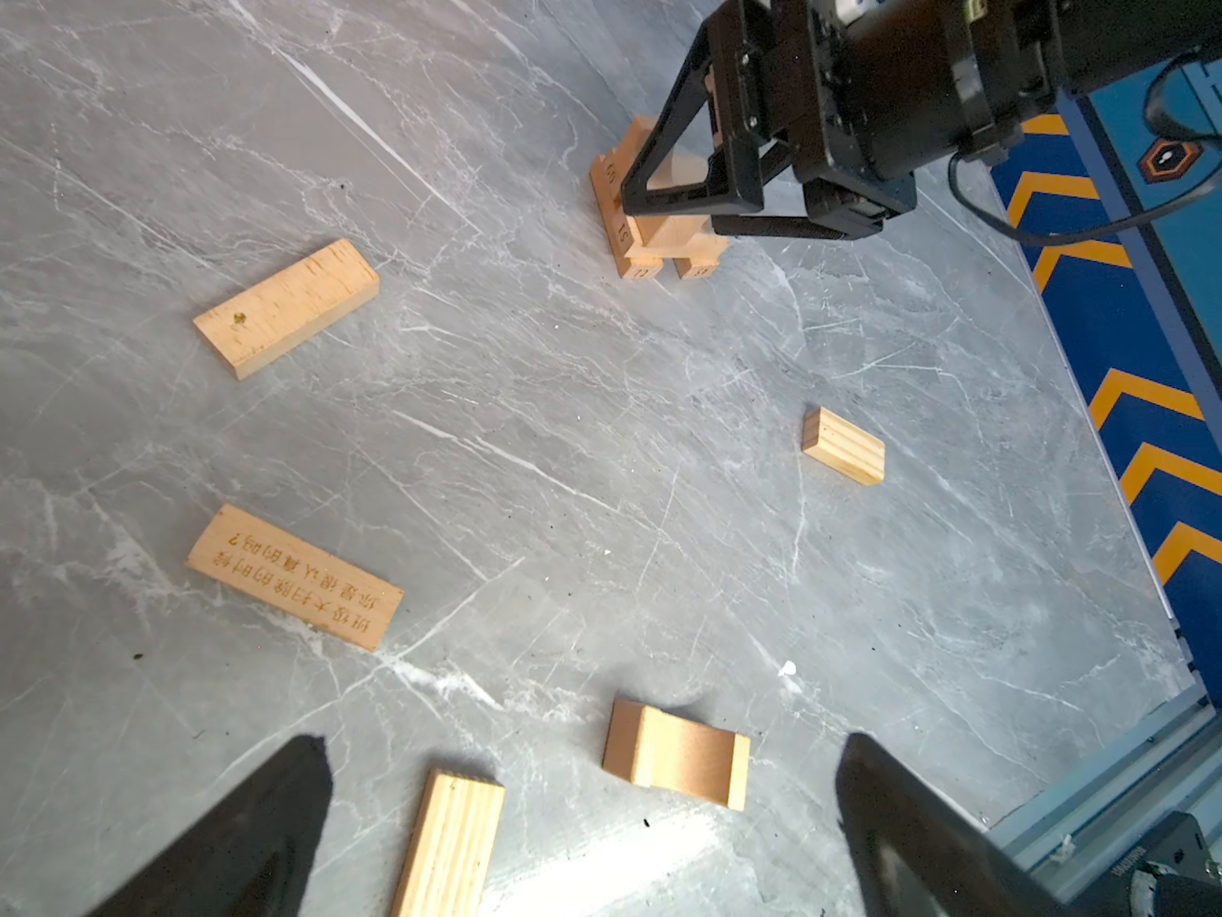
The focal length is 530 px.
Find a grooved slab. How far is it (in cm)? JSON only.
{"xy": [437, 899], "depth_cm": 19.6}
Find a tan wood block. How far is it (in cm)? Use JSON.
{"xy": [243, 552], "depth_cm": 20.1}
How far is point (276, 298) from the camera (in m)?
0.231
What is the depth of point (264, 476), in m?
0.224
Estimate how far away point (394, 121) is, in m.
0.298
